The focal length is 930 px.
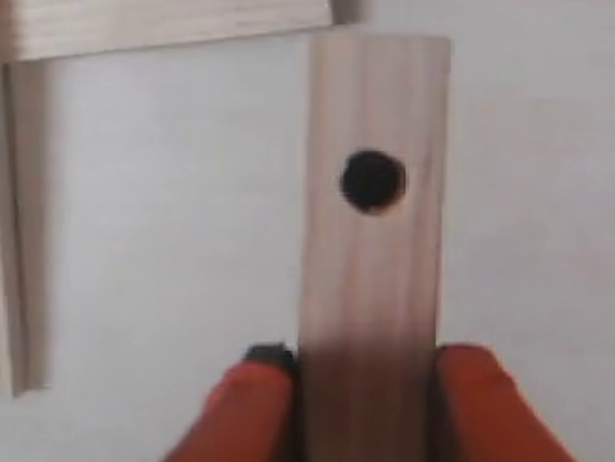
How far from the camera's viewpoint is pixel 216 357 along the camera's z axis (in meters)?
0.23

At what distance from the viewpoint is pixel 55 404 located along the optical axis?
25.0 cm

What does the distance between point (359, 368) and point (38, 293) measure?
0.515 ft

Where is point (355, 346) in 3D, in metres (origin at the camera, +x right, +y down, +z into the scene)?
(0.006, 0.013, 0.107)

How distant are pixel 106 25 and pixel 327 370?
0.14 m

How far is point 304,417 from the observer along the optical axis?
9.6 cm

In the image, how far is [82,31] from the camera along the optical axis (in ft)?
0.73

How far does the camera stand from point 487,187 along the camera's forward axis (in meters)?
0.21

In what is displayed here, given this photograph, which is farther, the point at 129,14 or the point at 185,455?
the point at 129,14

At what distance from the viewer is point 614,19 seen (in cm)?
19.5

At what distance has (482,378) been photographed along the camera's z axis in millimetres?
104

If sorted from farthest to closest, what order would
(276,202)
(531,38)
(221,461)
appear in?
1. (276,202)
2. (531,38)
3. (221,461)

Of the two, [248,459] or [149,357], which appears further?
[149,357]

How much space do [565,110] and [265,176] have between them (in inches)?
2.84

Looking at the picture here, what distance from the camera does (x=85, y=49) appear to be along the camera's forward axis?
0.23 meters

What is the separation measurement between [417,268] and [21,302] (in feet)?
0.54

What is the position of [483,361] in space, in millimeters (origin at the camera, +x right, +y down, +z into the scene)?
(21, 15, 110)

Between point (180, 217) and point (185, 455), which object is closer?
point (185, 455)

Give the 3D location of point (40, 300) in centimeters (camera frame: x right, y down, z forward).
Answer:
(-6.8, 1.7, 24.5)

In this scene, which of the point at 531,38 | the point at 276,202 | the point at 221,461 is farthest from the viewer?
the point at 276,202

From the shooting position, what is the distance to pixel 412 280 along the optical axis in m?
0.10

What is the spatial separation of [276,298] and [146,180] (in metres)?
0.04

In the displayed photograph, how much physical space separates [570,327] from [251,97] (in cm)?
9.1
